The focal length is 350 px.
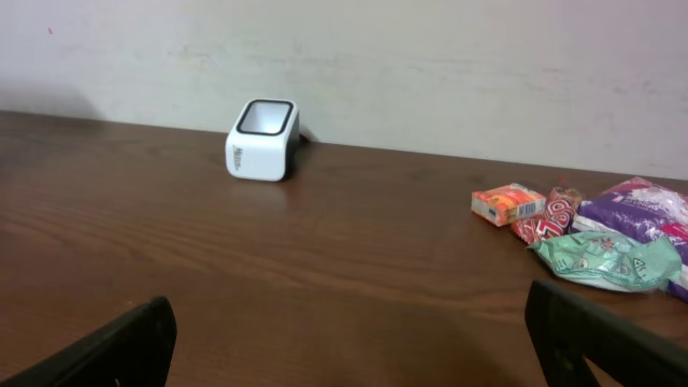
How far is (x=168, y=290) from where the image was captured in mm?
339

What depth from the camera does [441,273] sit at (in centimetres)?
37.7

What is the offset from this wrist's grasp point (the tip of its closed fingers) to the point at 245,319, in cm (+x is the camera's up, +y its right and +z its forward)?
(-7.9, -8.5, 21.6)

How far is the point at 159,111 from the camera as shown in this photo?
0.729 metres

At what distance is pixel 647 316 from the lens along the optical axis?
1.073 feet

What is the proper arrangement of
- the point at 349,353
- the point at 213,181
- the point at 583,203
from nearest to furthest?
the point at 349,353 < the point at 583,203 < the point at 213,181

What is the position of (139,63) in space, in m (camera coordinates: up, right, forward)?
(0.256, -0.403, 0.691)

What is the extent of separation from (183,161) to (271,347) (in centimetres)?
45.4

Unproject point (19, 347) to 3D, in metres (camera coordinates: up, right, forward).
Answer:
(-0.124, -0.257, 0.277)

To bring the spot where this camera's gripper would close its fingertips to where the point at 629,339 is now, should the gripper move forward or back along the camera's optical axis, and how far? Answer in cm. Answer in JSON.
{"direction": "back", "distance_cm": 3.1}

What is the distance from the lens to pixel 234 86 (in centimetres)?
67.9

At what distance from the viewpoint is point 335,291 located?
34.7 centimetres

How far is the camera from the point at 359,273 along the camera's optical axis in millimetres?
372

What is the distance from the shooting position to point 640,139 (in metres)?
0.593

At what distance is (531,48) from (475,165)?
214mm

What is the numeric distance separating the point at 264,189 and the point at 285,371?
318 mm

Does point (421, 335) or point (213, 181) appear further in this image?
point (213, 181)

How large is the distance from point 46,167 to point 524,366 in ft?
2.446

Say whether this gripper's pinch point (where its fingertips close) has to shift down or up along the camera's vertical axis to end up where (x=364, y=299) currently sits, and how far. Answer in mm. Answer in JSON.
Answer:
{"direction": "down", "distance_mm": 69}

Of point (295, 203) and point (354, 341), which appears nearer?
point (354, 341)

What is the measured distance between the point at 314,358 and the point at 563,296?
0.774 feet

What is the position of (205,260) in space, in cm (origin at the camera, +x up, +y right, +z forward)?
(-7.5, -14.8, 38.2)

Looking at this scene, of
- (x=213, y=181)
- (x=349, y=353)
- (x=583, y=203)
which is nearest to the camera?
(x=349, y=353)

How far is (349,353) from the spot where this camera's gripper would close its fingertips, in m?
0.212

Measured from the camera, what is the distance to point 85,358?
6.4 centimetres

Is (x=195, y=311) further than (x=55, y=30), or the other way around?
(x=55, y=30)

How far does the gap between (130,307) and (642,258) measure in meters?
0.484
